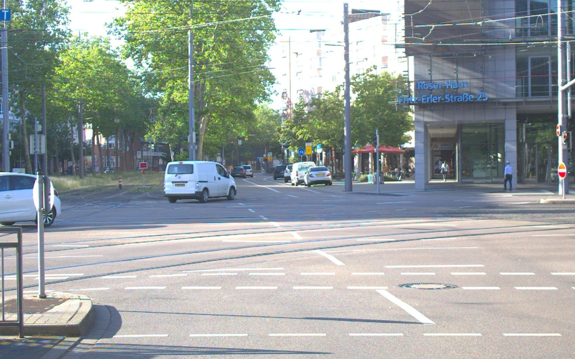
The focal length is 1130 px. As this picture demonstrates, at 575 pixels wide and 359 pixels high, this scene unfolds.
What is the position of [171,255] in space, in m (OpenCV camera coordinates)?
(-2.08, 1.35, 20.26)

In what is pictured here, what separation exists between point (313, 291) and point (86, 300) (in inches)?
123

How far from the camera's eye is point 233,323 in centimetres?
1120

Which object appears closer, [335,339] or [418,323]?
[335,339]

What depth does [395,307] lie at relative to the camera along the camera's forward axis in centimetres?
1241

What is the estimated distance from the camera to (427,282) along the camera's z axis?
15.0 metres

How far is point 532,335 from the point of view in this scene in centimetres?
1040

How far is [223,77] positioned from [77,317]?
68.6 m

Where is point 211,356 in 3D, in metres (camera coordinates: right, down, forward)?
(-0.62, 1.43, 9.21)

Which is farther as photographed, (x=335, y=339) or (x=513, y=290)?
(x=513, y=290)

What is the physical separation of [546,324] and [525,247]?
31.1ft

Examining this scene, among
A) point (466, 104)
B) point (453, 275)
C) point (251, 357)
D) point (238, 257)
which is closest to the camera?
point (251, 357)

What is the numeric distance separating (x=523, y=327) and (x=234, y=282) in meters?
5.21

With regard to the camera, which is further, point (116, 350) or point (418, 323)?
point (418, 323)

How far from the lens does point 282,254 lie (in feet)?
66.2

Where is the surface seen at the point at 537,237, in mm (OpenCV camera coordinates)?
(5087, 1183, 22988)

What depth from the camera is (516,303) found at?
12.9 metres

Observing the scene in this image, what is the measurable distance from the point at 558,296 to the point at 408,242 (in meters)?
8.93

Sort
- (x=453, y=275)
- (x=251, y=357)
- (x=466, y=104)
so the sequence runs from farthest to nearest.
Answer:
1. (x=466, y=104)
2. (x=453, y=275)
3. (x=251, y=357)

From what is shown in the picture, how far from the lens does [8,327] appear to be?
9.92 metres

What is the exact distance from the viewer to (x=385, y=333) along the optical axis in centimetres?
1048

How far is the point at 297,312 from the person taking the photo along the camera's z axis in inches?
467

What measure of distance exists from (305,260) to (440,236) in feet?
21.4
